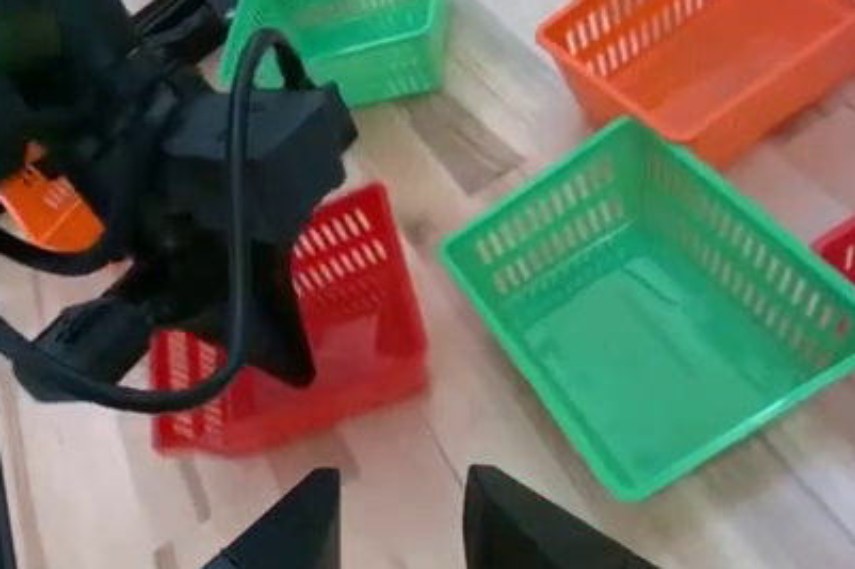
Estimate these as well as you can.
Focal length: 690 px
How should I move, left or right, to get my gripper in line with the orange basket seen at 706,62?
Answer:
Right
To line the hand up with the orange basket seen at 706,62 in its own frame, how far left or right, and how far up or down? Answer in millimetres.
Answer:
Right 200 millimetres, then up 87 millimetres
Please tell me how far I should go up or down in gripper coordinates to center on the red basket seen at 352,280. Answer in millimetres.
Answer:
Down 32 millimetres
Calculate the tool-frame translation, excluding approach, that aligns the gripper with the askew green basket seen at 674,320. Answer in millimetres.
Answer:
Right 158 millimetres, then down 37 millimetres
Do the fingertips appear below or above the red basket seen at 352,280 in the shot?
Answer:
Below
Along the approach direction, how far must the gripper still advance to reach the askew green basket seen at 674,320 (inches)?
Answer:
Approx. 9.2 inches
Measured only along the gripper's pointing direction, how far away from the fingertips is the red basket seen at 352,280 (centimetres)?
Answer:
Approx. 30.0 centimetres
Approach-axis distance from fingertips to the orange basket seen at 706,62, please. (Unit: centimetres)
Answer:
Approx. 33.0 centimetres
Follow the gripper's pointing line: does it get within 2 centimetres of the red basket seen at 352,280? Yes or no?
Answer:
No
